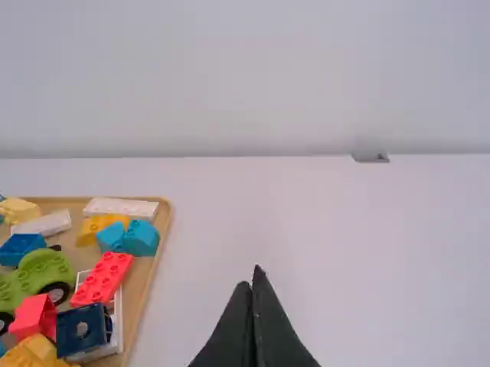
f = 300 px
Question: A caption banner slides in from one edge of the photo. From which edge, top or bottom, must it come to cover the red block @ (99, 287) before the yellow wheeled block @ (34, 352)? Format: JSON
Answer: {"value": "top"}

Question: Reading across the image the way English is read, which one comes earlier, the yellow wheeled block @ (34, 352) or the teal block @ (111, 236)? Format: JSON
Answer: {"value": "the yellow wheeled block"}

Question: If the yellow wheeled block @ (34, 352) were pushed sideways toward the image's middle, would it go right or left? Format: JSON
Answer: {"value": "right"}

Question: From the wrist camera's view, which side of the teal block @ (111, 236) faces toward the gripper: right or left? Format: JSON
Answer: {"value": "right"}

